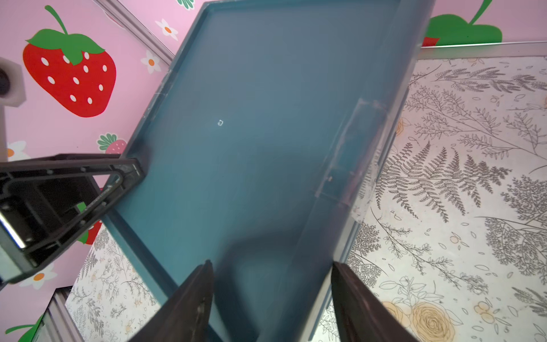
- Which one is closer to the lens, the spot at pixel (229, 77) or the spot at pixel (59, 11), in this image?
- the spot at pixel (229, 77)
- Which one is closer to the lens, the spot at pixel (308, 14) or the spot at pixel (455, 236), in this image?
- the spot at pixel (308, 14)
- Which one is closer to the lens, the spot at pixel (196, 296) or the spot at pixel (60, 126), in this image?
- the spot at pixel (196, 296)
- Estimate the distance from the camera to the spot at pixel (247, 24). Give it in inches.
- 6.1 in
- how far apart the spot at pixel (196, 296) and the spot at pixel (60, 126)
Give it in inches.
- 26.1 in
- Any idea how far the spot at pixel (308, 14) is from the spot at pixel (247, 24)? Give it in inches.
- 2.1 in
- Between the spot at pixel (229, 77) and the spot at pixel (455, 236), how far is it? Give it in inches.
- 11.9 in
